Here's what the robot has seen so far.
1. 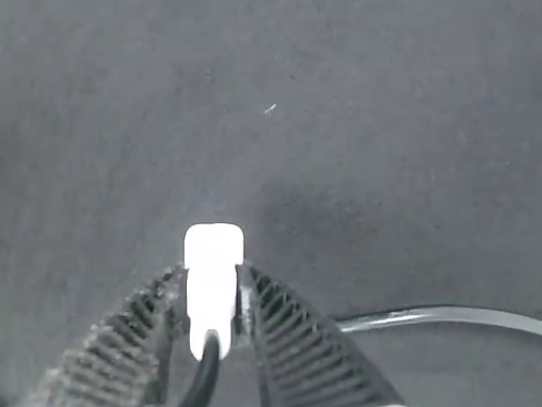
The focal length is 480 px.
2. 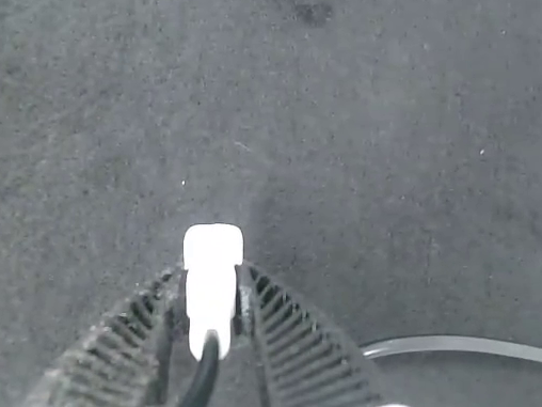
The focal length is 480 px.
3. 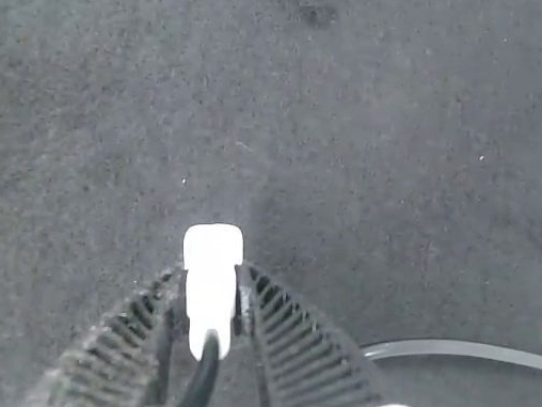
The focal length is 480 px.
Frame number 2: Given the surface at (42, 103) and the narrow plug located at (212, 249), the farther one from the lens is the surface at (42, 103).
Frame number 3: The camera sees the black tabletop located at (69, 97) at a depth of 0.16 m.
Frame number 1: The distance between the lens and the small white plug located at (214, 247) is 0.13 m.
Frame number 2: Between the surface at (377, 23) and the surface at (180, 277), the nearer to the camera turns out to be the surface at (180, 277).
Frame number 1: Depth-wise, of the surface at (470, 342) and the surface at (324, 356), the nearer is the surface at (324, 356).
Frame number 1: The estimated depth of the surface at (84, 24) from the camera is 0.14 m.
